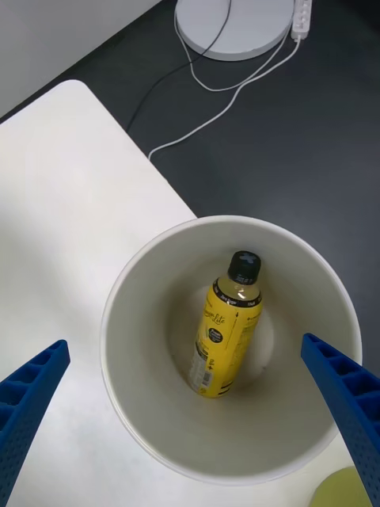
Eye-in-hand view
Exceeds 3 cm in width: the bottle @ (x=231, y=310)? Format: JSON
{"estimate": true}
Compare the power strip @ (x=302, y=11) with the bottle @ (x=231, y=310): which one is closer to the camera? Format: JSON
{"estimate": "bottle"}
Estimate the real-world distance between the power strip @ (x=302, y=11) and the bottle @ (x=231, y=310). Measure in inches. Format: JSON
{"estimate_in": 67.2}
